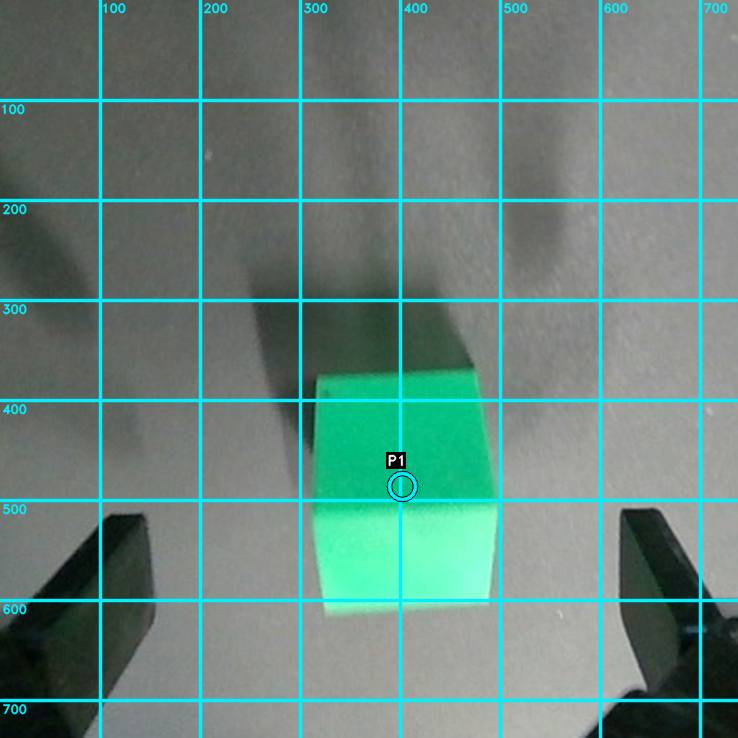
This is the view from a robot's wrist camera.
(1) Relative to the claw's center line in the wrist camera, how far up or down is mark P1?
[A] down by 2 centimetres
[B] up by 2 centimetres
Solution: [B] up by 2 centimetres
